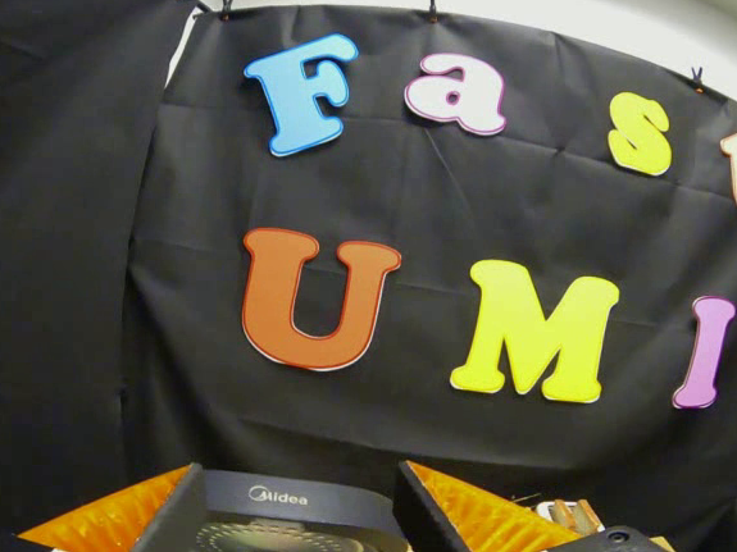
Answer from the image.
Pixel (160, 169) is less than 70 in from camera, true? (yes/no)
Yes.

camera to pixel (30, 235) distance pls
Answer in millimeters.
Approximately 520 mm.

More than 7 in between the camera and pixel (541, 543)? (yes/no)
No.

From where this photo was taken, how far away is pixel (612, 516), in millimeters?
Approximately 666 mm.

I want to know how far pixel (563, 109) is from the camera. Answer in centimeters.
Approximately 79.2 cm.

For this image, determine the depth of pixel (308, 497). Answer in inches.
Approximately 8.4 in.

